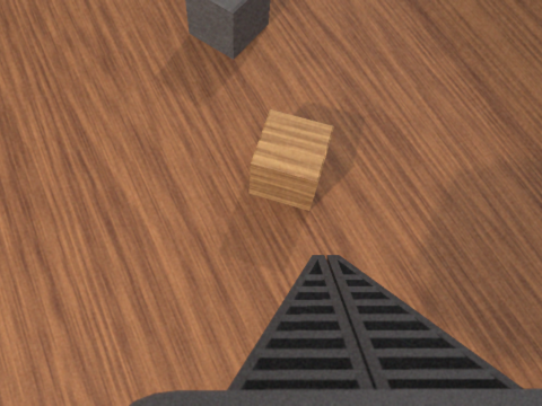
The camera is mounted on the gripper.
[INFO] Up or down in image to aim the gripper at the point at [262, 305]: Down
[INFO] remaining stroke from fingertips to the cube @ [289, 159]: 4.4 inches
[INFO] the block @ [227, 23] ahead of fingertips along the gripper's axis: 7.5 inches
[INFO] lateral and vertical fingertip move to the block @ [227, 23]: 1.3 inches left and 1.8 inches up
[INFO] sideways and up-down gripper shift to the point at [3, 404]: 5.3 inches left and 4.0 inches down
